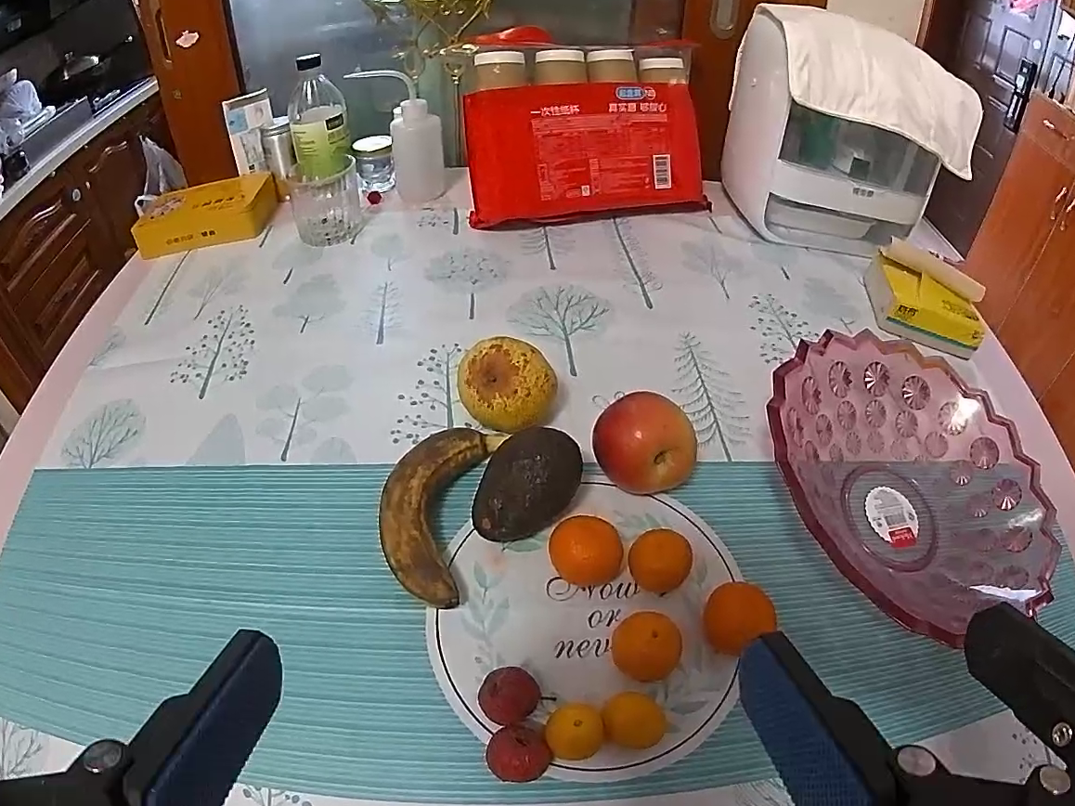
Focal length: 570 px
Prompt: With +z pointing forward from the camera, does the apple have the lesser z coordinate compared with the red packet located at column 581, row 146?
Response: Yes

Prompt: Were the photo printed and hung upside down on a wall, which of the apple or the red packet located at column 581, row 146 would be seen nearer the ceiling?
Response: The apple

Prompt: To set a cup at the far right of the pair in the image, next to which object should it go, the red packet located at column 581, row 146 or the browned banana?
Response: The red packet

